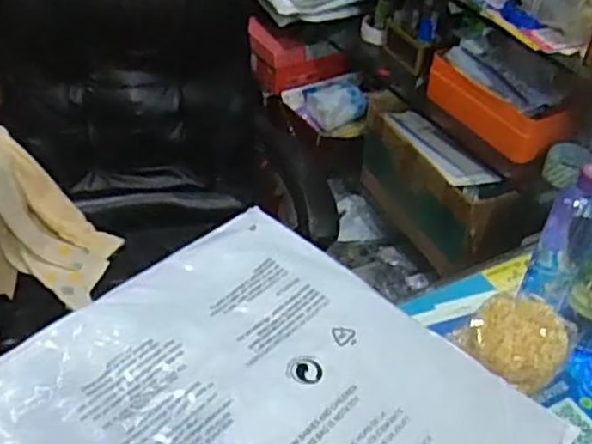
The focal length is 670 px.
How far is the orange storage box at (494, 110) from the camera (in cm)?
131.0
